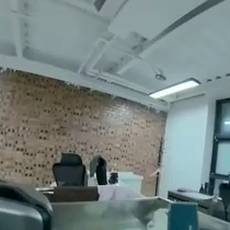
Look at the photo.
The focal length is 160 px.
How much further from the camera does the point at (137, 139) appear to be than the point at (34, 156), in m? 0.72
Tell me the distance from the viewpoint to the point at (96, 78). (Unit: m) 3.85
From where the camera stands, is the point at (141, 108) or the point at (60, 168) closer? point at (60, 168)
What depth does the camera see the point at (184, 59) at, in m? 2.62
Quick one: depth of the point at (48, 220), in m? 0.12
